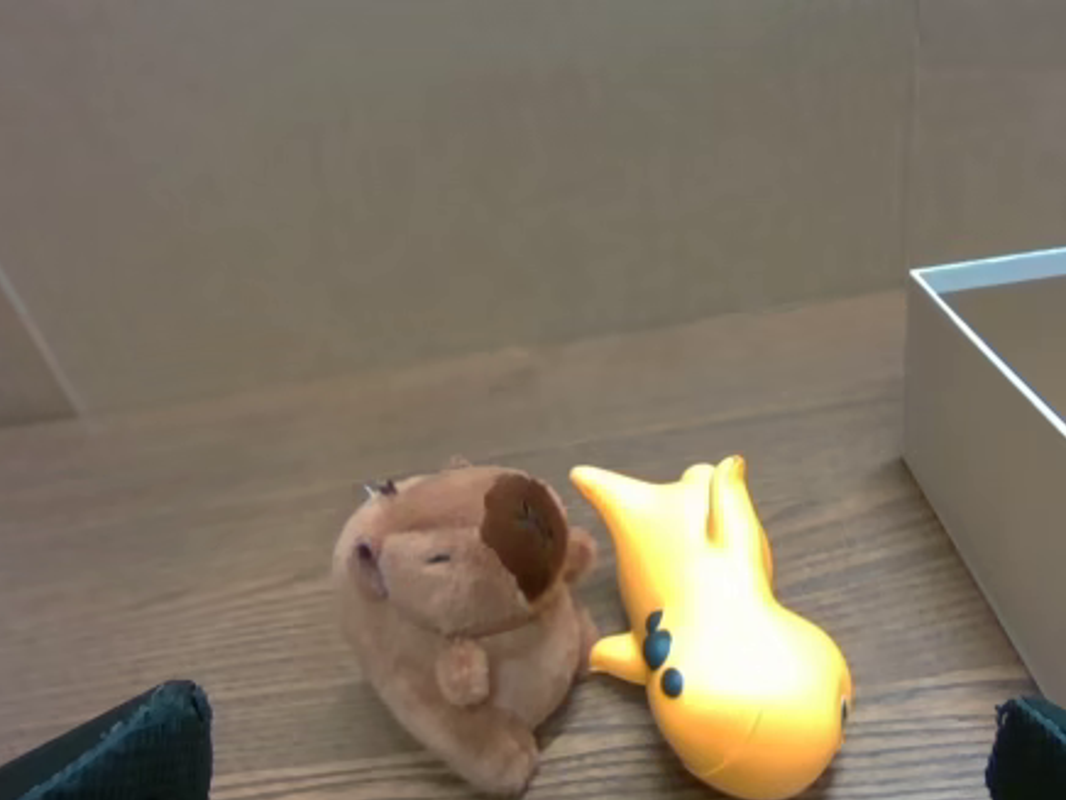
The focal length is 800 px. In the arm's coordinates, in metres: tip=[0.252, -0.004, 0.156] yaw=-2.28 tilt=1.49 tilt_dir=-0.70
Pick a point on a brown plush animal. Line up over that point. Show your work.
Brown plush animal: pixel (463, 559)
Going straight down, the gripper lands: below the picture
Offset right in the picture ≈ -0.055 m
Offset up in the picture ≈ 0.128 m
Picture right, in the arm's axes = (cos(yaw), sin(yaw)) = (cos(-2.28), sin(-2.28)) = (-0.651, -0.759)
Picture up, in the arm's axes = (-sin(yaw), cos(yaw)) = (0.759, -0.651)
Move = offset right * picture right + offset up * picture up = -0.055 * (-0.651, -0.759) + 0.128 * (0.759, -0.651) = (0.133, -0.042) m
New position = tip + move = (0.252, -0.004) + (0.133, -0.042) = (0.385, -0.046) m
Length of the move = sqrt(0.133^2 + (-0.042)^2) = 0.139 m
Lined up before the move (within 0.02 m)? 0.139 >= 0.02, so no
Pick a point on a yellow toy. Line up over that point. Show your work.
Yellow toy: pixel (734, 661)
Going straight down, the gripper lands: below the picture
Offset right in the picture ≈ 0.023 m
Offset up in the picture ≈ 0.107 m
Picture right, in the arm's axes = (cos(yaw), sin(yaw)) = (cos(-2.28), sin(-2.28)) = (-0.651, -0.759)
Picture up, in the arm's axes = (-sin(yaw), cos(yaw)) = (0.759, -0.651)
Move = offset right * picture right + offset up * picture up = 0.023 * (-0.651, -0.759) + 0.107 * (0.759, -0.651) = (0.066, -0.087) m
New position = tip + move = (0.252, -0.004) + (0.066, -0.087) = (0.318, -0.091) m
Length of the move = sqrt(0.066^2 + (-0.087)^2) = 0.109 m
Lined up before the move (within 0.02 m)? 0.109 >= 0.02, so no
